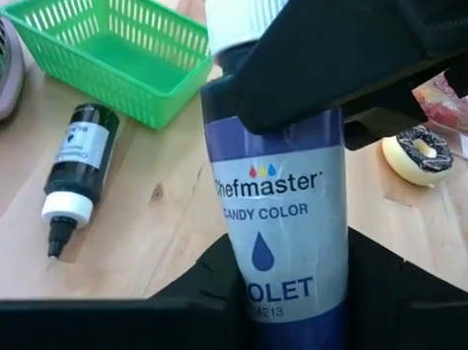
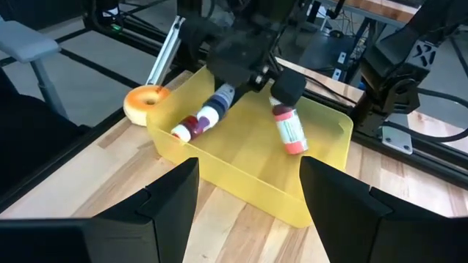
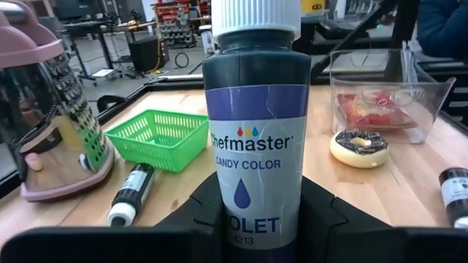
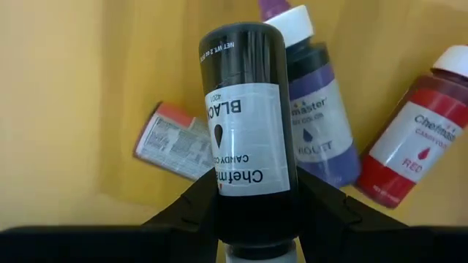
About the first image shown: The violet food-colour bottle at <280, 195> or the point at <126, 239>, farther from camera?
The point at <126, 239>.
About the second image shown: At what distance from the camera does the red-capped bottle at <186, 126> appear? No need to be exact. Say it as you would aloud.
Thirteen inches.
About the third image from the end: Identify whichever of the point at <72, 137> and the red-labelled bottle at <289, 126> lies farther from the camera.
The point at <72, 137>.
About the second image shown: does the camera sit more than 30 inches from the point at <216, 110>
No.
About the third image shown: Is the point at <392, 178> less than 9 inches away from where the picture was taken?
No.
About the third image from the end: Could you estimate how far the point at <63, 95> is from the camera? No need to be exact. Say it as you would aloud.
Sixty-one inches.
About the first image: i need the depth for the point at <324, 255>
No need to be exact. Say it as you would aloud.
Three inches.
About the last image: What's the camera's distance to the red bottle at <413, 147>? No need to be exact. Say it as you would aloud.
Five inches.
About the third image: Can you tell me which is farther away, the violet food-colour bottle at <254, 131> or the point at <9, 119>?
The point at <9, 119>.
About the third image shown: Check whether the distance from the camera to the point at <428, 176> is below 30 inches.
Yes.
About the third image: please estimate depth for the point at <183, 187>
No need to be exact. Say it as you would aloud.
Fourteen inches.
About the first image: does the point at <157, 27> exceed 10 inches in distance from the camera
Yes.
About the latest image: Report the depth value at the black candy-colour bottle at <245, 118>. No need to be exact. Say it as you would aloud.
Three inches.
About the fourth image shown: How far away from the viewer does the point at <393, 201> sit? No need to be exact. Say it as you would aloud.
Five inches.
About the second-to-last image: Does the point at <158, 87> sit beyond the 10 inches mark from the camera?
Yes.
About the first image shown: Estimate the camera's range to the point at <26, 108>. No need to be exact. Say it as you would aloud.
Eleven inches.
